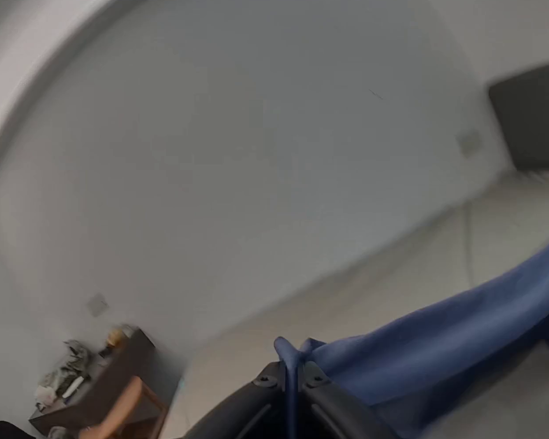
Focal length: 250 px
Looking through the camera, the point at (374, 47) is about 0.94 metres away.
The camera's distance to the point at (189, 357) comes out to 1.20 metres.
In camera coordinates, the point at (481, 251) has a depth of 0.65 metres.
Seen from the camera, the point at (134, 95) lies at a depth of 1.03 metres.
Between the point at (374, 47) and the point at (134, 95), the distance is 1.14 metres.
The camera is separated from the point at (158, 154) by 1.06 metres.
